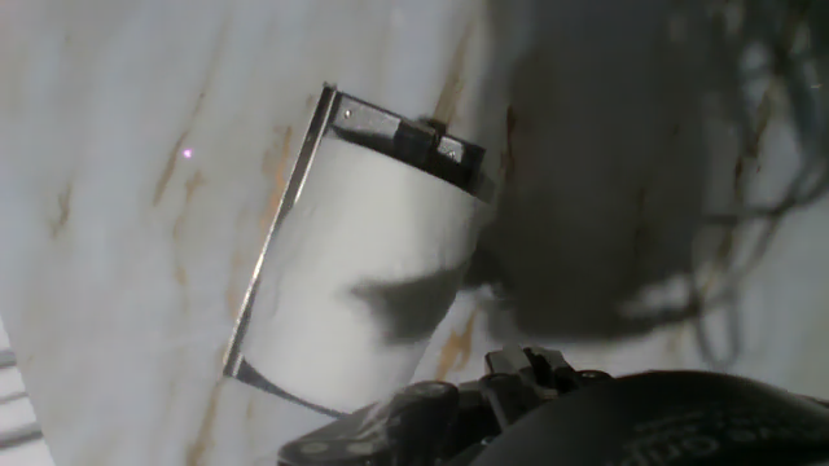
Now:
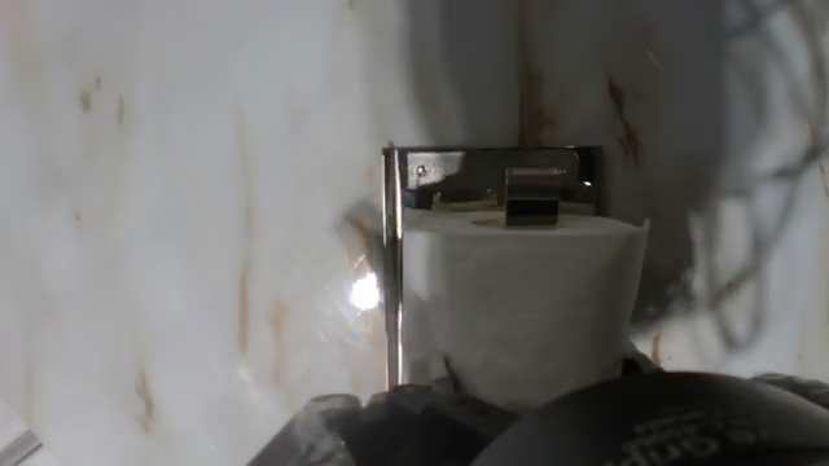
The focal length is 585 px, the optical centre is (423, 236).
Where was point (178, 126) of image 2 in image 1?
[172, 7]
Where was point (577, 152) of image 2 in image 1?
[465, 146]
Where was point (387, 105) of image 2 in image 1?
[341, 58]
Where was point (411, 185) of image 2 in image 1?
[336, 122]
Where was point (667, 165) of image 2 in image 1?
[529, 186]
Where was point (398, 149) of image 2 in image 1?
[337, 91]
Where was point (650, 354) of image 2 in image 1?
[465, 321]
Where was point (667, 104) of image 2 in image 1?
[545, 142]
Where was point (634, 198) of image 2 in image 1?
[496, 201]
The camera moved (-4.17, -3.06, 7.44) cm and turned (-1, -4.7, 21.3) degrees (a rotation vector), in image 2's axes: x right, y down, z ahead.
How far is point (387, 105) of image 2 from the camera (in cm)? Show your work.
In image 1: (341, 58)
Lens distortion: small
Without the rotation = (341, 58) rotated by (1, 4.7, -21.3) degrees = (328, 82)
Parallax in x = 328 - 387 = -59 px
Pixels from centre = 328 - 423 = -95 px
Depth = (focal length · move right - pixels from centre · move ahead) / parallax = (585 · (-4.17) - (-95) · 7.44) / (-59) = (-2439.45 - (-706.8)) / (-59) = -1732.65 / (-59) = 29.4 cm
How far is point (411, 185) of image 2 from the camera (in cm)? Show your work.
In image 1: (336, 122)
Lens distortion: small
Without the rotation = (336, 122) rotated by (1, 4.7, -21.3) degrees = (346, 143)
Parallax in x = 346 - 411 = -65 px
Pixels from centre = 346 - 423 = -77 px
Depth = (focal length · move right - pixels from centre · move ahead) / parallax = (585 · (-4.17) - (-77) · 7.44) / (-65) = (-2439.45 - (-572.88)) / (-65) = -1866.57 / (-65) = 28.7 cm
